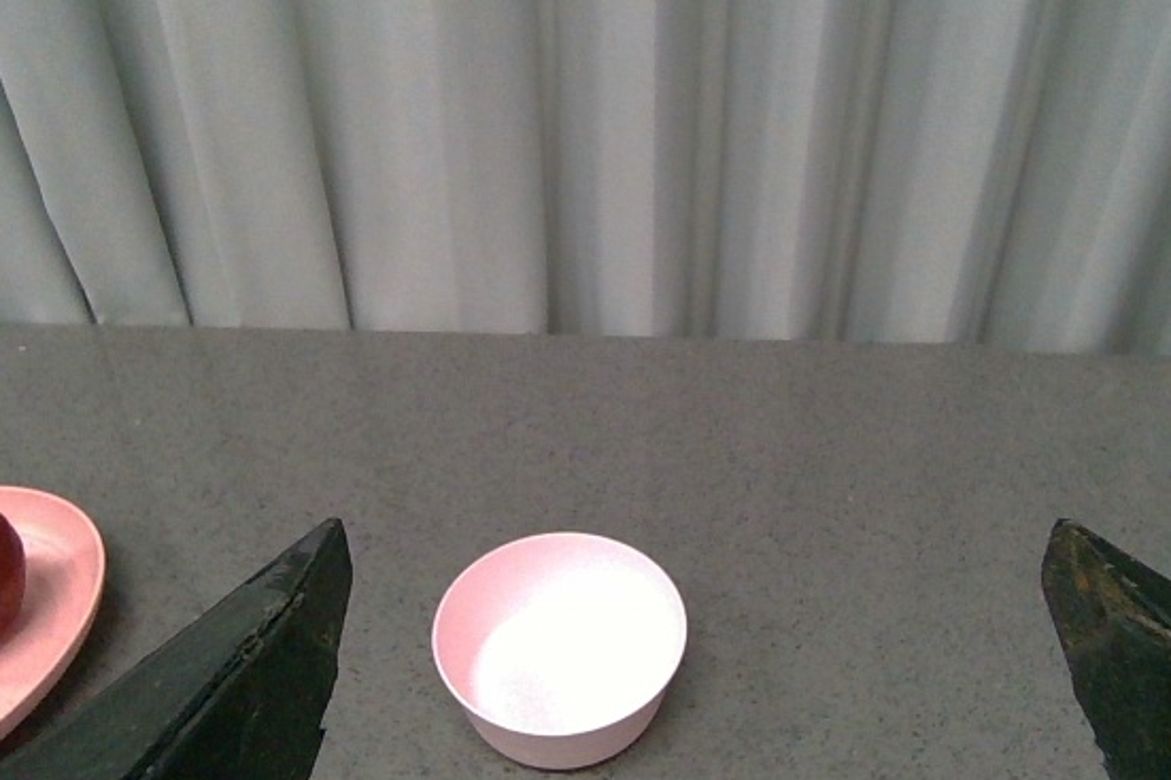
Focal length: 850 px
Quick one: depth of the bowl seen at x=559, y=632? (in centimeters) 45.4 cm.
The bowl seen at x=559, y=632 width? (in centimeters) 11.9 cm.
